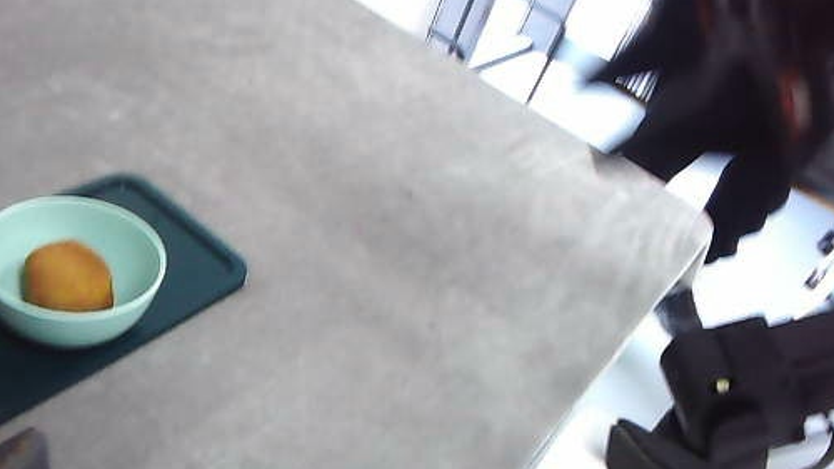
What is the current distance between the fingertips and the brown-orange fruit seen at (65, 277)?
421 mm.
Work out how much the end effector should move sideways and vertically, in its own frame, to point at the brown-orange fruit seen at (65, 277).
Left by 177 mm; down by 115 mm.
